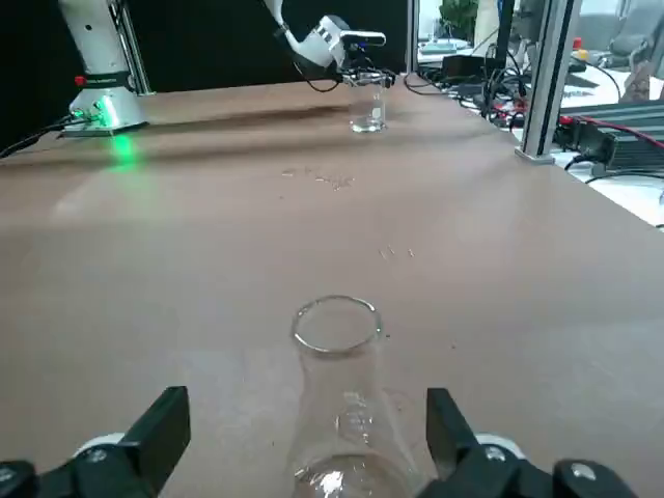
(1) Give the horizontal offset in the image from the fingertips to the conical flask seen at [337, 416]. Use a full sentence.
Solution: The lateral move that lines the hand up with the conical flask seen at [337, 416] is 1.1cm right.
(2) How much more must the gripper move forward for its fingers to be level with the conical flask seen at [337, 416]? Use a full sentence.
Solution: Measured along the approach axis, the fingertips are short of the conical flask seen at [337, 416] by 12.4cm.
